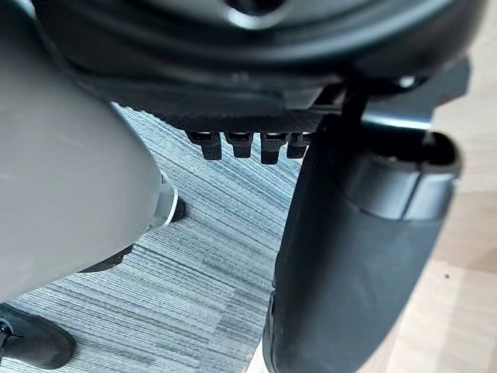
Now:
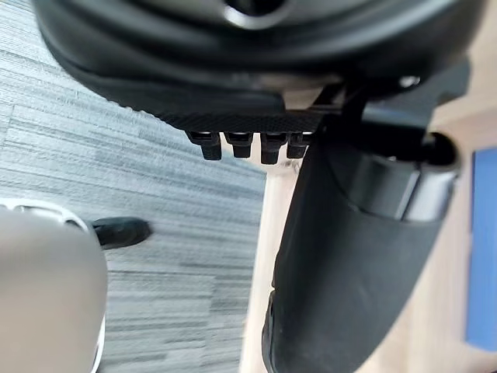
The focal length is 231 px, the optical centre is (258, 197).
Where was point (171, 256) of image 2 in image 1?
[197, 248]
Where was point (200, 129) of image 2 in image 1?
on the gripper
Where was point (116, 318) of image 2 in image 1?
[117, 297]
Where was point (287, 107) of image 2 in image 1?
on the gripper
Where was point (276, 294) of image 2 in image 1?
on the gripper
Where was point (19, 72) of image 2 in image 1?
hidden
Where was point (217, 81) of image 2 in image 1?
on the gripper
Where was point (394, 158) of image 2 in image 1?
on the gripper
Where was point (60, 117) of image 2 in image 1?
hidden
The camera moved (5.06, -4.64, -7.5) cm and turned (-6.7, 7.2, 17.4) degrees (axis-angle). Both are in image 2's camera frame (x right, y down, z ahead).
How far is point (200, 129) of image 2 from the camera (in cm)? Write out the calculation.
Same point in image 1: it moves with the camera, so can't triangulate
Depth by eye: about 9.2 cm
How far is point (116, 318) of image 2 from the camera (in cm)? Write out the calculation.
Same point in image 1: (117, 297)
Lens distortion: small
Corrected for the turn = (117, 297) rotated by (6.7, -7.2, -17.4) degrees = (118, 315)
Parallax in y = 315 - 318 = -3 px, too small to triangulate
Depth by eye: about 50.8 cm
